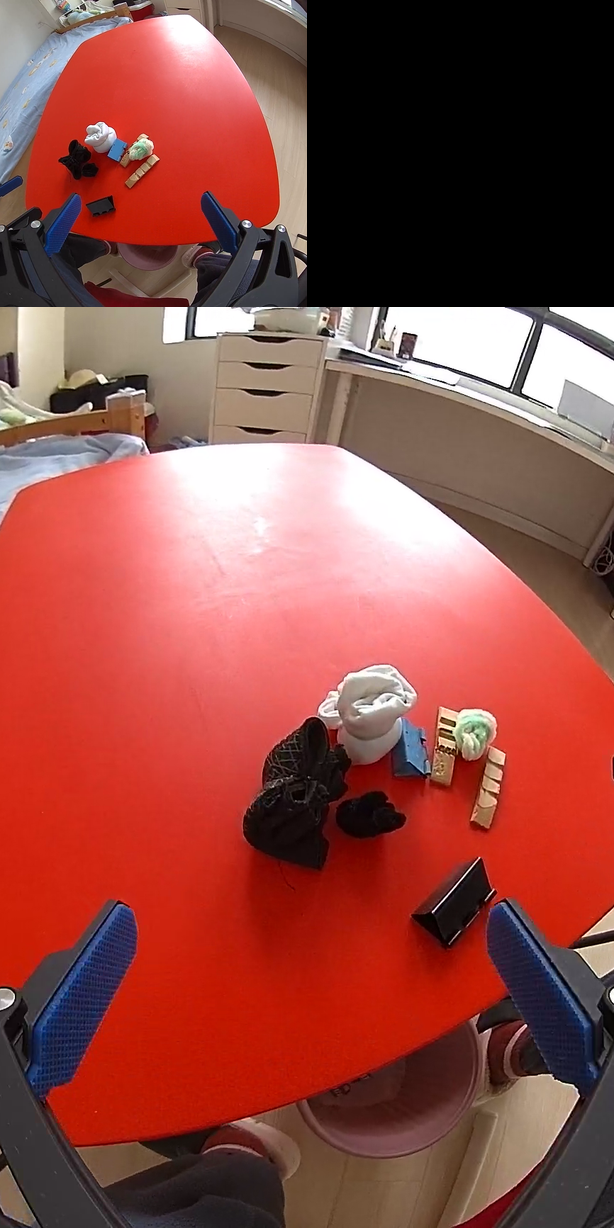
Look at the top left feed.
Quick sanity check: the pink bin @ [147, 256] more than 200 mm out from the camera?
Yes
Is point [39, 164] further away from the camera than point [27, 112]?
No
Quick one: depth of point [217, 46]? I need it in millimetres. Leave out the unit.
274
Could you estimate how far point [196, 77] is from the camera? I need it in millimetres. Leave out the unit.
249
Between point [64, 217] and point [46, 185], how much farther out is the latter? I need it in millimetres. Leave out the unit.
161
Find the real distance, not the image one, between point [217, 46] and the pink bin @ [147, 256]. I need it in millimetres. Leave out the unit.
726
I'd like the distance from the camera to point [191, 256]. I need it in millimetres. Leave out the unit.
458
